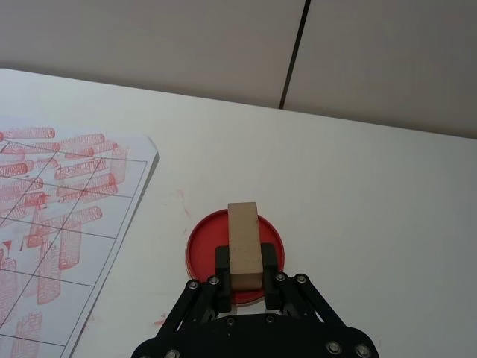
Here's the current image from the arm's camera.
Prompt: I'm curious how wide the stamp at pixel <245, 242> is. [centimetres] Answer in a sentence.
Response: In reality, the stamp at pixel <245, 242> is 1.8 cm wide.

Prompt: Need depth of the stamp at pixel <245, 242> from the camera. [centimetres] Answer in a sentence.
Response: The depth of the stamp at pixel <245, 242> is 16.7 cm.

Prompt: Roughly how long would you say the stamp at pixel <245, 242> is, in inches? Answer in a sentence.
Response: Measured end to end, the stamp at pixel <245, 242> is approximately 2.0 in.

